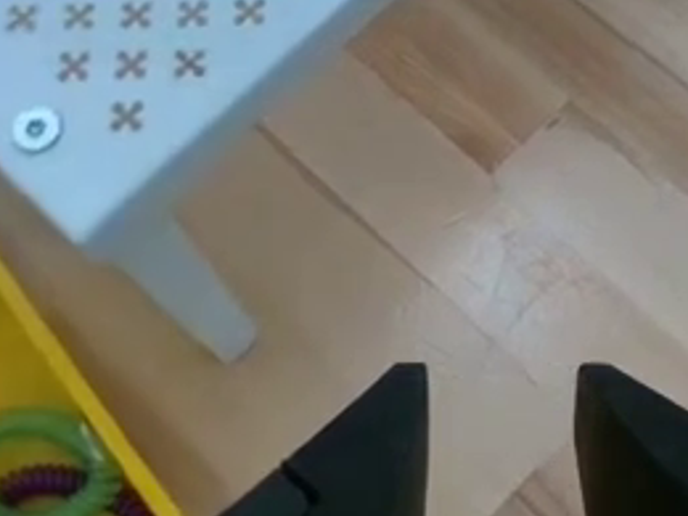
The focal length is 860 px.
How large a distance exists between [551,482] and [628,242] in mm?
88

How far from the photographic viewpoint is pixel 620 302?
0.289m

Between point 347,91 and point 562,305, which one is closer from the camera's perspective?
point 562,305

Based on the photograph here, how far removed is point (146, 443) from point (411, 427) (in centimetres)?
21.6

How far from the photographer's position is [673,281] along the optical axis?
290 mm

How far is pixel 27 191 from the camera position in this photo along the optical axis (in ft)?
0.544

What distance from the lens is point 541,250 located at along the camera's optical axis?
29.7 centimetres

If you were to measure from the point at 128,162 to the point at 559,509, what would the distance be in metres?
0.180

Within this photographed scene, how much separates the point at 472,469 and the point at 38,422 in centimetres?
13.8

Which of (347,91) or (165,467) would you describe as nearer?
(165,467)

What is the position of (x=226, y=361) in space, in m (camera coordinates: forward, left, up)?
(0.287, 0.038, -0.034)

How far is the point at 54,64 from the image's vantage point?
17.3cm

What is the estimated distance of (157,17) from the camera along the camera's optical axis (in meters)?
0.175

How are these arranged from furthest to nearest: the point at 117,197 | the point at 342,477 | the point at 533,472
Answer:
1. the point at 533,472
2. the point at 117,197
3. the point at 342,477

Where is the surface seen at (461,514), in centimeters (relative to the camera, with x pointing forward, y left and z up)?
(27.1, -3.8, -8.2)

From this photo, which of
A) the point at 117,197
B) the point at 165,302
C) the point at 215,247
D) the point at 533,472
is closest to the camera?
the point at 117,197

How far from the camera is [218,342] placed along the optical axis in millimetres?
269

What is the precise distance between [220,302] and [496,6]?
0.167m

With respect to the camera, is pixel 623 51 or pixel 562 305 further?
pixel 623 51

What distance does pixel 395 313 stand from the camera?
11.55 inches

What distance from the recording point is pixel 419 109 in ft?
1.040

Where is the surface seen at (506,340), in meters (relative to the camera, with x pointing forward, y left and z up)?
(0.288, -0.055, -0.028)

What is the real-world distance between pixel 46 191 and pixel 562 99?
0.208 metres
